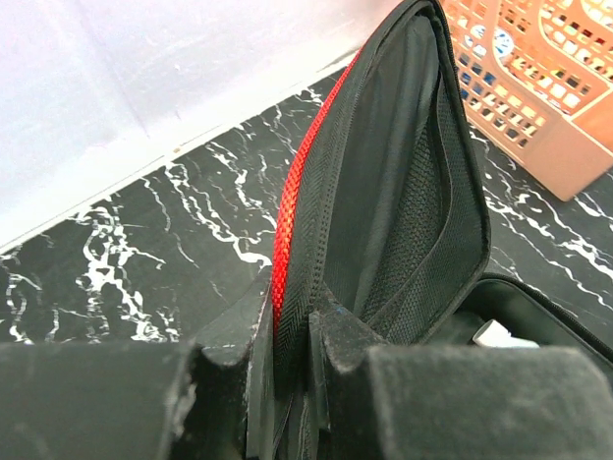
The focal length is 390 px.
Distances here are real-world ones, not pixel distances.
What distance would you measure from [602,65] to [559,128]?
16.9 centimetres

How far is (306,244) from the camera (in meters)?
0.104

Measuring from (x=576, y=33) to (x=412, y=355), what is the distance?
25.66 inches

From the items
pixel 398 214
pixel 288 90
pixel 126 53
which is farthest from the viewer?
pixel 288 90

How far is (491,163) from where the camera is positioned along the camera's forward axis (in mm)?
497

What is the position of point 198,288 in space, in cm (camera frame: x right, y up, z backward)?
(-11.7, -6.3, -41.6)

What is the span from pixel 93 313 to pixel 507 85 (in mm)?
530

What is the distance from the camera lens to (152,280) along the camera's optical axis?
0.418 meters

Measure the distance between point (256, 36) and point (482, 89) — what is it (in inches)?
11.41

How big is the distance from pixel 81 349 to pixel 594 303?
1.680 feet

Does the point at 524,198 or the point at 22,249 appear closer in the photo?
the point at 22,249

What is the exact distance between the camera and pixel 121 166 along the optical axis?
1.554 ft

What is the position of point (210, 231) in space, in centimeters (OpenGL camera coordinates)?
(-11.2, -0.2, -44.7)

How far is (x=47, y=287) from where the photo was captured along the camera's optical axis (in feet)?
1.350

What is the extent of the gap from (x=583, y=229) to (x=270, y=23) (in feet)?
1.470

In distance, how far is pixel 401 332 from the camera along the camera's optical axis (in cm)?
24.3

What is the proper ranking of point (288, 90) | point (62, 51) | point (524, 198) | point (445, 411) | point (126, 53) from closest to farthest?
point (445, 411), point (62, 51), point (126, 53), point (524, 198), point (288, 90)

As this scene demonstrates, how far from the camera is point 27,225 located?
0.439m

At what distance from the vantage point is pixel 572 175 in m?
0.447

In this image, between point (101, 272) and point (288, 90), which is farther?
point (288, 90)

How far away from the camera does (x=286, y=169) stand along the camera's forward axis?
0.487 meters

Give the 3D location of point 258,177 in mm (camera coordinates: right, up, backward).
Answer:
(-60, 65, -481)

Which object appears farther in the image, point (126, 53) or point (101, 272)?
point (101, 272)
